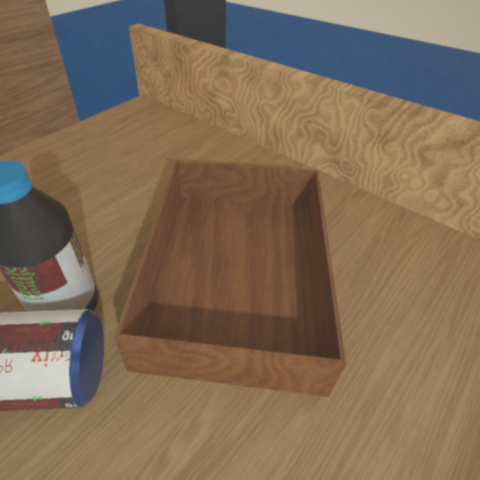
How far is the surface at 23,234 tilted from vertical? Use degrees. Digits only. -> 30
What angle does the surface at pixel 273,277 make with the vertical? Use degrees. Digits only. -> 90
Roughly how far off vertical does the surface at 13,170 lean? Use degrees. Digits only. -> 90
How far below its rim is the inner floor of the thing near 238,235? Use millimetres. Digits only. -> 50
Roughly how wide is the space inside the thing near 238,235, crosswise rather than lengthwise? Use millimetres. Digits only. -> 150
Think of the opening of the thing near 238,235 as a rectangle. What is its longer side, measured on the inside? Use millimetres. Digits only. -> 211
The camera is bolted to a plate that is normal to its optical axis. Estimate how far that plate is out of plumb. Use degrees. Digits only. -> 46
